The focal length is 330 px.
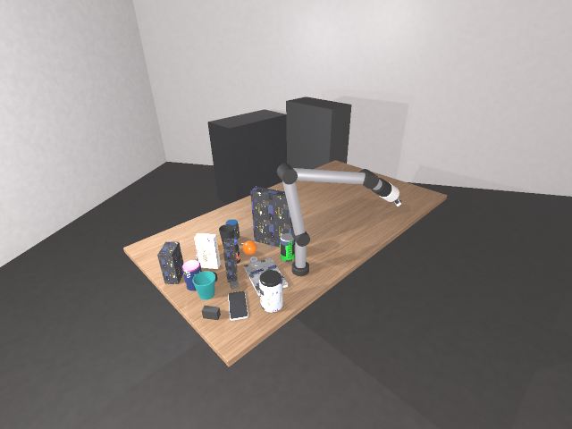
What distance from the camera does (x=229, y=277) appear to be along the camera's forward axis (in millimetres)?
1390

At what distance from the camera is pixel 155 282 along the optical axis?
141.0 cm

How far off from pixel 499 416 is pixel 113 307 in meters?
2.619

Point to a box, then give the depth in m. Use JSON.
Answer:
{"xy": [230, 260], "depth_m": 1.346}

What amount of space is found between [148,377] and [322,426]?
1077mm

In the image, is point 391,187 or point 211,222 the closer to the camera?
point 391,187

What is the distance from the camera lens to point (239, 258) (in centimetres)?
152.1

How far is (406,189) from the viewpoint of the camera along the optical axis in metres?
2.167

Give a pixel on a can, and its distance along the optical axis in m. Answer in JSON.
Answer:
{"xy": [190, 273], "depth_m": 1.310}

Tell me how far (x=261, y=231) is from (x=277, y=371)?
3.240 feet

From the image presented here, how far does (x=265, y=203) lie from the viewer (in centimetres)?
152.5

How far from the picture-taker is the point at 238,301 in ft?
4.248

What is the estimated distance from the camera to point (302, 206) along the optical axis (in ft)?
6.485

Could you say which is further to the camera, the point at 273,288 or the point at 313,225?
the point at 313,225

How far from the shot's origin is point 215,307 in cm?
123.0

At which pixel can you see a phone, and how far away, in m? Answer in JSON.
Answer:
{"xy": [238, 306], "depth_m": 1.274}

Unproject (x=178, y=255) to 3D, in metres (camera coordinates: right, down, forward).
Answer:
(-0.459, 0.173, 1.394)

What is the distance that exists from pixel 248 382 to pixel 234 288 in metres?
0.927

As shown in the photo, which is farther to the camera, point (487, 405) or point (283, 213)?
point (487, 405)

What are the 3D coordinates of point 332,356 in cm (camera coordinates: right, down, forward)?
(29.8, 91.8, 212.0)
